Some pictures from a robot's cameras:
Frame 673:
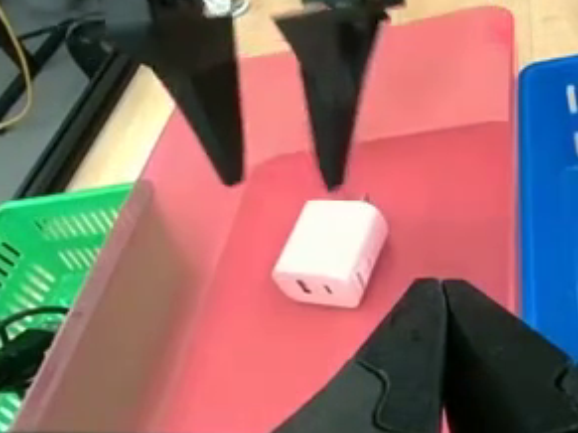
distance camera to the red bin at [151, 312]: 0.324 m
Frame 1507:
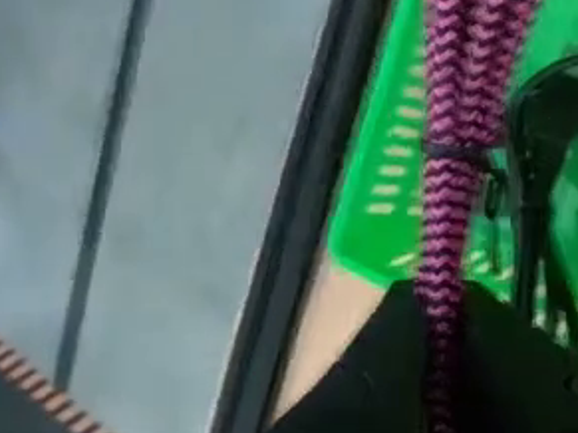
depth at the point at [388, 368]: 0.072 m
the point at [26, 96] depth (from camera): 2.034 m
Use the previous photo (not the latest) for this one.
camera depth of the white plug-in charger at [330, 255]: 0.293 m
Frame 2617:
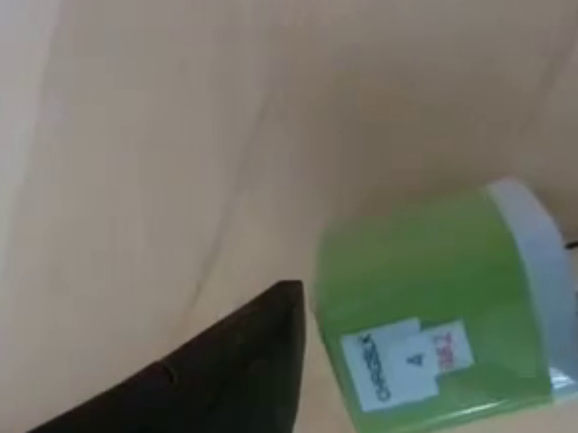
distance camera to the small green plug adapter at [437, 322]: 0.098 m
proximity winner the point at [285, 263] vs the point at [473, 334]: The point at [473, 334]
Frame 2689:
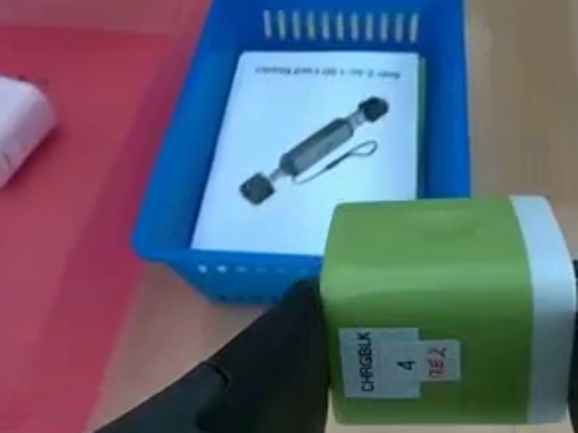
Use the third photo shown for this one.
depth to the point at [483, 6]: 0.111 m
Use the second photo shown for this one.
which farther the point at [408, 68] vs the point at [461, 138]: The point at [408, 68]
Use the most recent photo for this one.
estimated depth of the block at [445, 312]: 0.093 m
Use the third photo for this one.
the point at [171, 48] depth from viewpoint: 0.132 m
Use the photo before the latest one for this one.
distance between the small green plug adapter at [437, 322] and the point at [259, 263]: 0.054 m
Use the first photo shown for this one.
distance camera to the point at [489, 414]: 0.074 m
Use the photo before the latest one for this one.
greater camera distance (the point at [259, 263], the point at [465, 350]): The point at [259, 263]
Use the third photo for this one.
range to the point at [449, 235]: 0.103 m
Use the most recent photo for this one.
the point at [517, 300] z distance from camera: 0.091 m
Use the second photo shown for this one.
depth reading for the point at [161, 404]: 1.698 m
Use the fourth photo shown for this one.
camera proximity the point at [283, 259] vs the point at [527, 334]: The point at [527, 334]
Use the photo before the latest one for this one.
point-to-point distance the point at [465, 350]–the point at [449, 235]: 0.019 m
